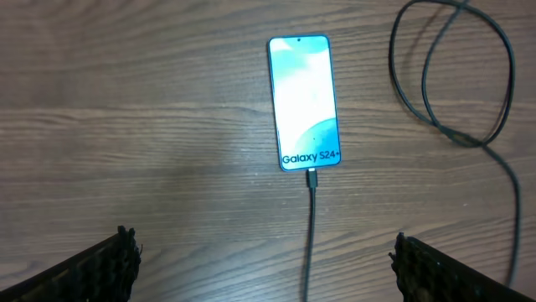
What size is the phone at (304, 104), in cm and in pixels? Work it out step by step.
Physical size ~ 15.6 cm
Opposite edges: (297, 36), (312, 167)
Apparent size = sqrt((312 - 297)**2 + (167 - 36)**2) = 132 px
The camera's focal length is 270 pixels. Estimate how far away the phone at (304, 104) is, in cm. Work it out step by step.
Depth = focal length * physical size / apparent size = 270 * 15.6 / 132 = 31.9 cm
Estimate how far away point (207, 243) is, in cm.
31.7
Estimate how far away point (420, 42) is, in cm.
35.5
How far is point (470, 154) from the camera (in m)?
0.367
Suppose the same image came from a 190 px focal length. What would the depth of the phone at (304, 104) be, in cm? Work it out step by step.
Depth = focal length * physical size / apparent size = 190 * 15.6 / 132 = 22.5 cm
